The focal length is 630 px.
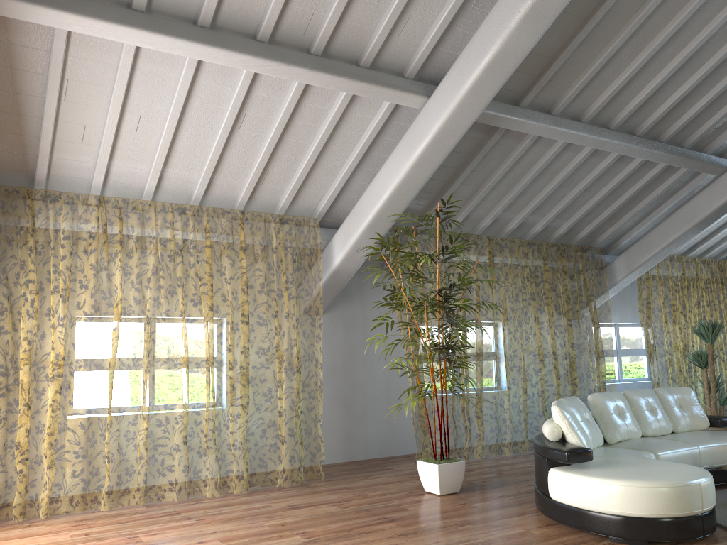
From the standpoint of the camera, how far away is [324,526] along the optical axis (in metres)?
4.36

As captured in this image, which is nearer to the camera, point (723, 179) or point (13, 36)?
point (13, 36)

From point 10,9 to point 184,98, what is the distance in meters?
1.33

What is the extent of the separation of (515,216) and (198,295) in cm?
666

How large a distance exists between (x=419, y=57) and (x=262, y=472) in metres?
8.26

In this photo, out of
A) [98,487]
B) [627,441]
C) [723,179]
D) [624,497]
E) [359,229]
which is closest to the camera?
[624,497]

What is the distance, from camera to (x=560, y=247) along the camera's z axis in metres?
12.7

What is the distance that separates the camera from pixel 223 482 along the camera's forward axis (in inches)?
429

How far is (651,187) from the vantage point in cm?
782

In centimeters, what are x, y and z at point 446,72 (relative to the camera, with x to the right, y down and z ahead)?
(71, -169, 532)

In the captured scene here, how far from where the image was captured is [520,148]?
20.9 feet

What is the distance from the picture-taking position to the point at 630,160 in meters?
7.18

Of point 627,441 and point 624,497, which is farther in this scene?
point 627,441

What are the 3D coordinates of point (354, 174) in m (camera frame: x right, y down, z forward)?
(-0.09, -0.95, 6.15)

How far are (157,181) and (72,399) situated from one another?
25.6ft

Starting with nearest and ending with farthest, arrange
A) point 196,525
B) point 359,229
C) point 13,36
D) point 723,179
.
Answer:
point 13,36, point 196,525, point 359,229, point 723,179

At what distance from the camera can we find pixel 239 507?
5025 mm

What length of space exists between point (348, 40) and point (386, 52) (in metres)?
0.36

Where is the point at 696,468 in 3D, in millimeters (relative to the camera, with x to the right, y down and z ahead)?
(2189, 1285, 4135)

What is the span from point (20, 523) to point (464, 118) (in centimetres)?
457

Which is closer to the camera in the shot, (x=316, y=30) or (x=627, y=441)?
(x=316, y=30)

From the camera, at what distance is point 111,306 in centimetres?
1226

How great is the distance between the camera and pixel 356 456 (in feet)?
23.6
